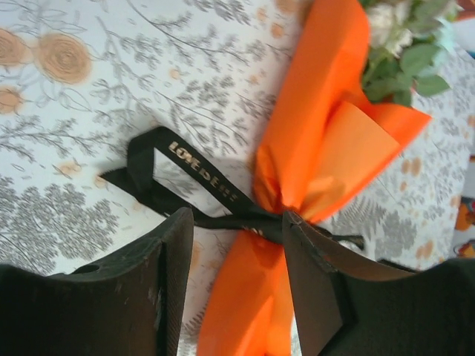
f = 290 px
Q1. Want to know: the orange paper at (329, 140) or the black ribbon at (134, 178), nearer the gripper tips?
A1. the black ribbon

